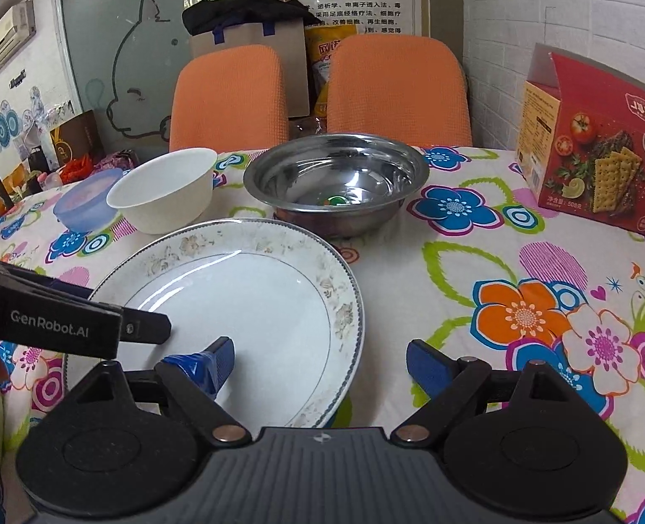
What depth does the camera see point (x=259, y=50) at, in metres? 0.660 m
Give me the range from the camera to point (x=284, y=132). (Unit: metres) 0.738 m
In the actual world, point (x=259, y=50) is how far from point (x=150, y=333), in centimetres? 77.6 cm
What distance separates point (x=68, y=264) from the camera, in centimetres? 25.0 cm
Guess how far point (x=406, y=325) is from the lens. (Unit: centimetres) 17.2 cm
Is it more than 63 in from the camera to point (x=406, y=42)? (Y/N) N
